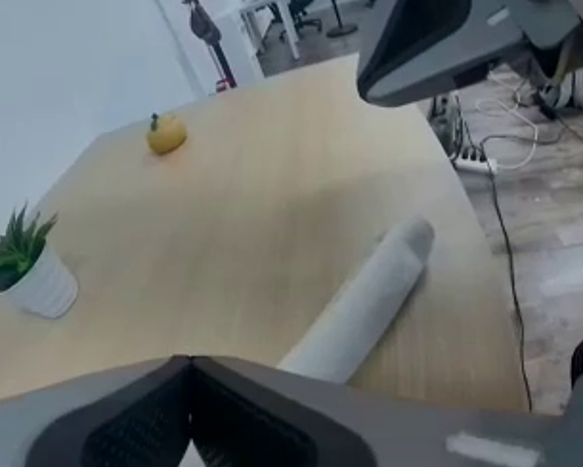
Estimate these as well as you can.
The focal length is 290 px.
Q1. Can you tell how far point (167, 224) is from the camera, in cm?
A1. 43.1

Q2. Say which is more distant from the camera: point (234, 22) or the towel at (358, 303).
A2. point (234, 22)

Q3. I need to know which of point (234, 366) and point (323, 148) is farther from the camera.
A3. point (323, 148)

